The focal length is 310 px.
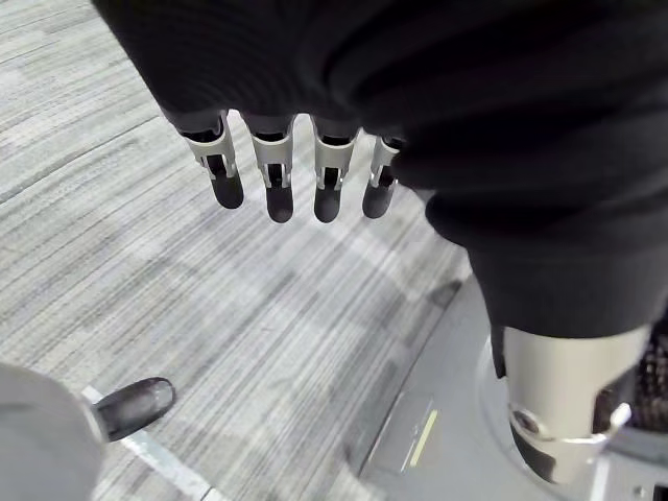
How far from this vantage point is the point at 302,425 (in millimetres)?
544

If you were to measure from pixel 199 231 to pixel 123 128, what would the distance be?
0.26 m

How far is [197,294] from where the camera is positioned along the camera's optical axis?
557 mm

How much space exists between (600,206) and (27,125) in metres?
0.82

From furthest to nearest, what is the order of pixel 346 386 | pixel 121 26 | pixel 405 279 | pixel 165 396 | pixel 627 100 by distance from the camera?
pixel 405 279
pixel 346 386
pixel 165 396
pixel 121 26
pixel 627 100

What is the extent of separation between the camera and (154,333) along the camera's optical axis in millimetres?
515

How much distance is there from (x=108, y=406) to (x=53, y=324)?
15.9cm

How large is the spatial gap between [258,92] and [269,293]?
0.55m

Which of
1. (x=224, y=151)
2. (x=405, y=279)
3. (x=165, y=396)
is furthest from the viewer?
(x=405, y=279)

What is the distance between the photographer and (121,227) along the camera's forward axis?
21.71 inches

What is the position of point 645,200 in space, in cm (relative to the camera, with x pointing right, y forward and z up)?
(4.4, 4.5, 0.9)

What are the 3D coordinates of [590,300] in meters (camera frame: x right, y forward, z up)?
(0.043, 0.055, -0.007)

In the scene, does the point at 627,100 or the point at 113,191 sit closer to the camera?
the point at 627,100

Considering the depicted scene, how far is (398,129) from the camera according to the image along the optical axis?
0.198 ft

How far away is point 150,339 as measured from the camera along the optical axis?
0.51 meters

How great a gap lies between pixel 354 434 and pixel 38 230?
24.75 inches

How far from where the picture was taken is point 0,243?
1.581ft

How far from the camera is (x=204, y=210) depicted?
24.17 inches

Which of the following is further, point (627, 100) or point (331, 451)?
point (331, 451)

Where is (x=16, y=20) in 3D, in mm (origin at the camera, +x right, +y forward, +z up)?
(-666, 619, 492)

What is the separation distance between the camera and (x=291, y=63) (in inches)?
2.60

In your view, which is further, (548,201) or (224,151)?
(224,151)
